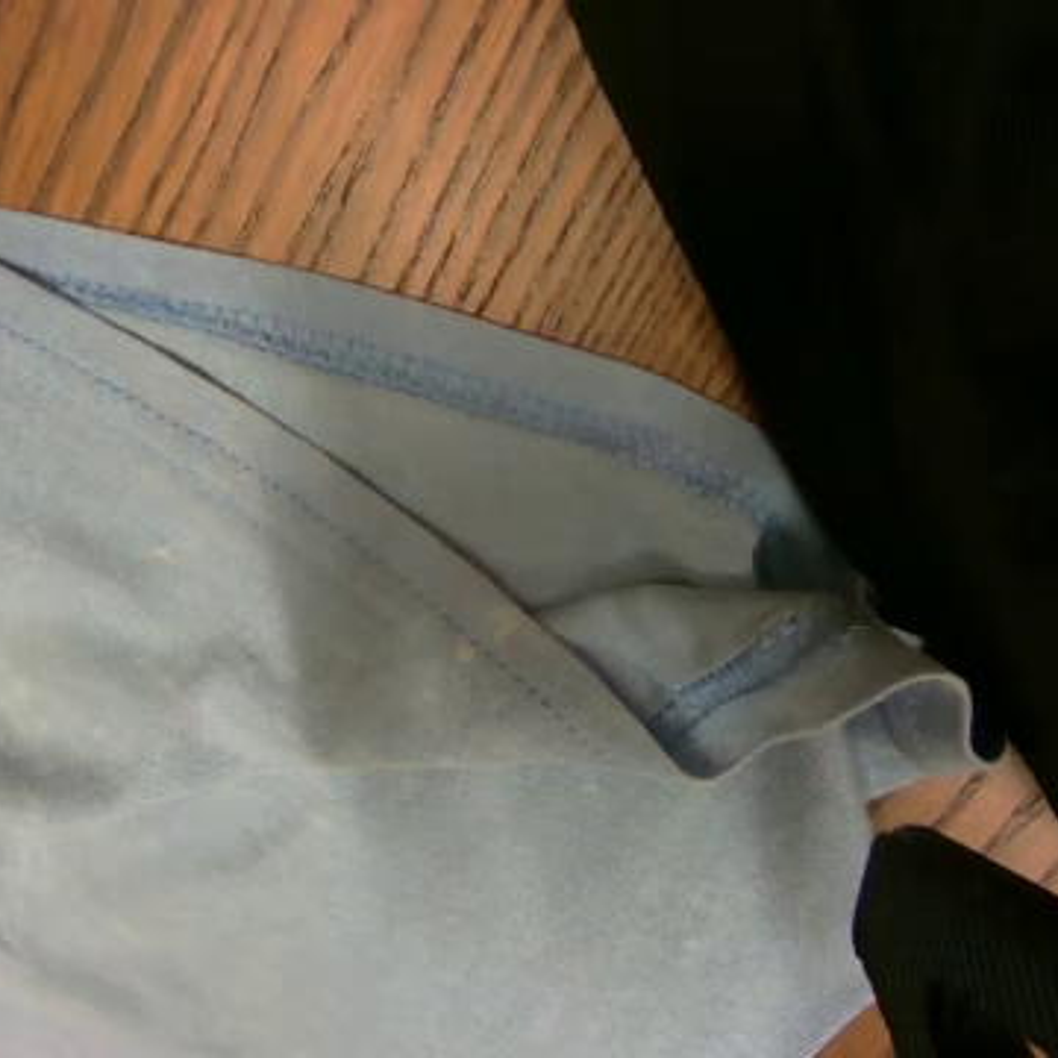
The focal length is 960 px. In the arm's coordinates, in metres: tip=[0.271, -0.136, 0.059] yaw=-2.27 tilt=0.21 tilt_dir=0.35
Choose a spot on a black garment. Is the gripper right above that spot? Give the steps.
Black garment: at (1015, 201)
Going straight down, the gripper lands at: (487, 623)
Gap right in the picture ≈ 0.067 m
Gap up in the picture ≈ 0.065 m
Picture right, in the arm's axes = (cos(yaw), sin(yaw)) = (cos(-2.27), sin(-2.27)) = (-0.644, -0.765)
Picture up, in the arm's axes = (-sin(yaw), cos(yaw)) = (0.765, -0.644)
Move = gap right · picture right + gap up · picture up = 0.067 · (-0.644, -0.765) + 0.065 · (0.765, -0.644) = (0.007, -0.093) m
Goal = tip + move = (0.271, -0.136) + (0.007, -0.093) = (0.278, -0.229) m
Distance to move = √(0.007² + (-0.093)²) = 0.093 m
Lined up (within 0.02 m)? 0.093 ≥ 0.02, so no
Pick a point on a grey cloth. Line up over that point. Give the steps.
Grey cloth: at (107, 545)
Going straight down, the gripper lands at: (487, 623)
Gap right in the picture ≈ -0.069 m
Gap up in the picture ≈ 0.006 m
Picture right, in the arm's axes = (cos(yaw), sin(yaw)) = (cos(-2.27), sin(-2.27)) = (-0.644, -0.765)
Picture up, in the arm's axes = (-sin(yaw), cos(yaw)) = (0.765, -0.644)
Move = gap right · picture right + gap up · picture up = -0.069 · (-0.644, -0.765) + 0.006 · (0.765, -0.644) = (0.049, 0.049) m
Goal = tip + move = (0.271, -0.136) + (0.049, 0.049) = (0.320, -0.087) m
Distance to move = √(0.049² + 0.049²) = 0.069 m
Lined up before the move (within 0.02 m)? 0.069 ≥ 0.02, so no
